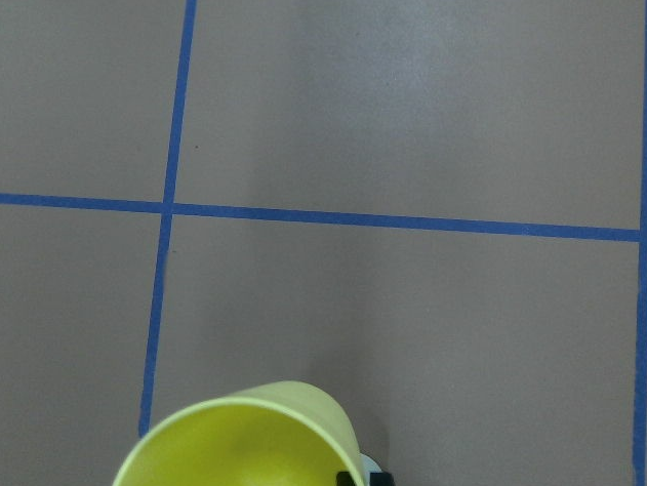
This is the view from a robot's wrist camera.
What's the camera depth reading for the surface at (561, 137)?
a. 15.4 inches
b. 24.6 inches
c. 9.7 inches
a
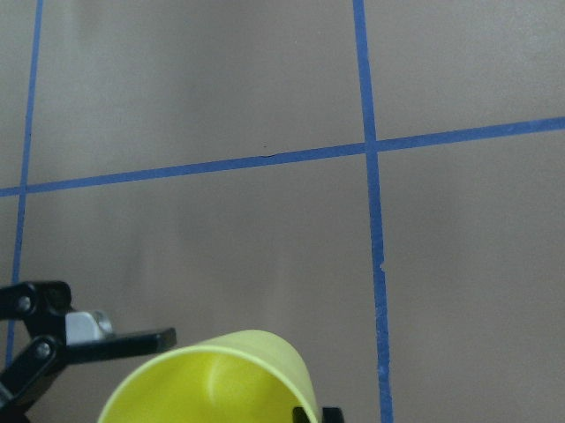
What's the camera depth reading for the surface at (23, 233)?
a. 26.5 inches
b. 18.0 inches
b
